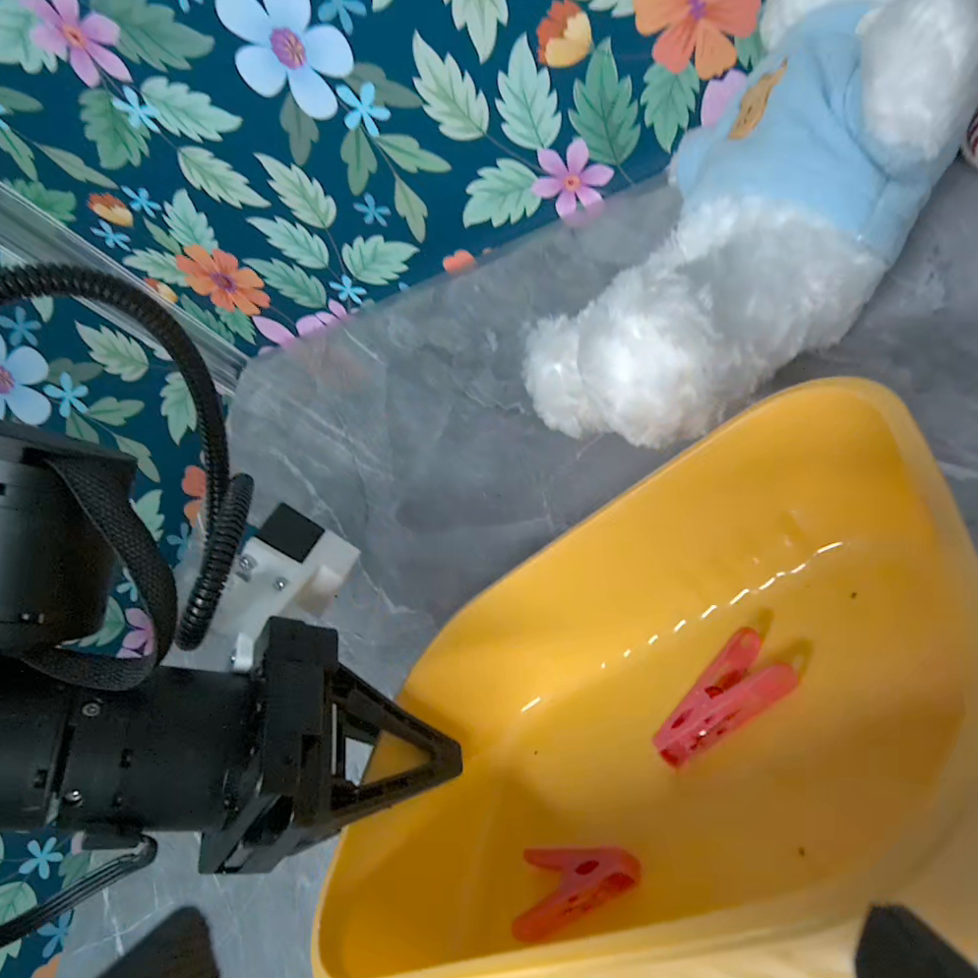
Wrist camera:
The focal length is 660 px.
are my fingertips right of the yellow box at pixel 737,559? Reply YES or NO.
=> NO.
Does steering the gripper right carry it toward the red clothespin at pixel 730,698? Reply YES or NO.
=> YES.
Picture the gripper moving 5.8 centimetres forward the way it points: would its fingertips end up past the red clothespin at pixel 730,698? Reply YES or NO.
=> NO.
